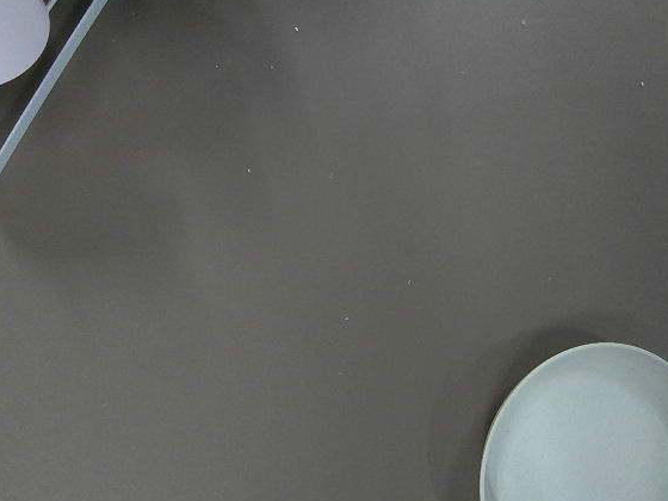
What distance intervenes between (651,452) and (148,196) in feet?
1.427

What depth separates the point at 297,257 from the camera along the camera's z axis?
40.2cm

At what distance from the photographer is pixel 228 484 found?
387 mm

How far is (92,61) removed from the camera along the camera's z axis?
1.260ft

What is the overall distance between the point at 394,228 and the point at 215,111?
0.155 metres

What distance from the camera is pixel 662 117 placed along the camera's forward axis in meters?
0.458

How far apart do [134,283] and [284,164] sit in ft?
0.440

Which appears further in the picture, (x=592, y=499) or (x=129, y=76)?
(x=592, y=499)

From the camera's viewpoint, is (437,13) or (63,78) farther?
(437,13)

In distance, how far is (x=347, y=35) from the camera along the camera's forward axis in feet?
1.363

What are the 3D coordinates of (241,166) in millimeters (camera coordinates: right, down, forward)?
(-66, -60, 398)

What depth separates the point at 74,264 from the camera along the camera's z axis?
14.82 inches

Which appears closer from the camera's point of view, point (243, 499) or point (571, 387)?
point (243, 499)

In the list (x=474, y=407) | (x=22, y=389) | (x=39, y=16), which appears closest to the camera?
(x=39, y=16)

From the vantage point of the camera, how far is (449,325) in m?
0.419

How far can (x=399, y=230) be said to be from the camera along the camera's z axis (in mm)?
416

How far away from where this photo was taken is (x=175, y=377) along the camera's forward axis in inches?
15.13

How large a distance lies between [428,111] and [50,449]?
0.357 m

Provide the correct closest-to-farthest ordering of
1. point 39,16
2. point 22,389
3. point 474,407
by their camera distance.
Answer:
point 39,16, point 22,389, point 474,407

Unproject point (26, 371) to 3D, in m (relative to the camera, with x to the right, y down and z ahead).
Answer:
(-0.204, 0.080, 0.369)

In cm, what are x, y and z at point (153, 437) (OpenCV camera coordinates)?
(-12.4, 12.8, 38.0)

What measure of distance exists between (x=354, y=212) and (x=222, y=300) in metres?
0.115

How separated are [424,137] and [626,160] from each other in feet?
0.568
